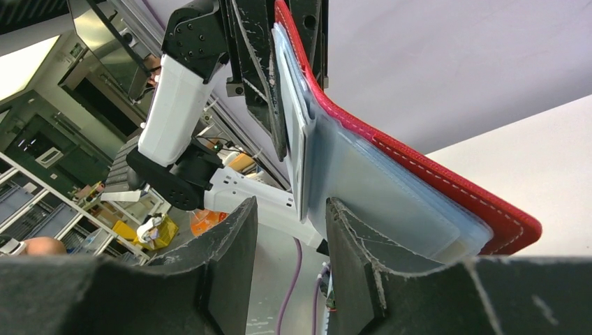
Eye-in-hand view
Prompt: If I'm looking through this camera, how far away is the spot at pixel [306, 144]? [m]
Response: Seen from the camera, the spot at pixel [306, 144] lies at a depth of 0.128 meters.

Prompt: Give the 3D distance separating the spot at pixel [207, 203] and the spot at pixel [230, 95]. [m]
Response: The Euclidean distance from the spot at pixel [207, 203] to the spot at pixel [230, 95] measures 0.268 meters.

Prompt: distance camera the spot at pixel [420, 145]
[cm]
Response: The distance between the lens and the spot at pixel [420, 145] is 71.0 centimeters.

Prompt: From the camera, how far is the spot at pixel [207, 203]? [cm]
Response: From the lens, the spot at pixel [207, 203] is about 46.5 centimeters away.

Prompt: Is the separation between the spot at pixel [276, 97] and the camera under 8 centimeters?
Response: no

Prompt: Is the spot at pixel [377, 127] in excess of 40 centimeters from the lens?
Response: yes

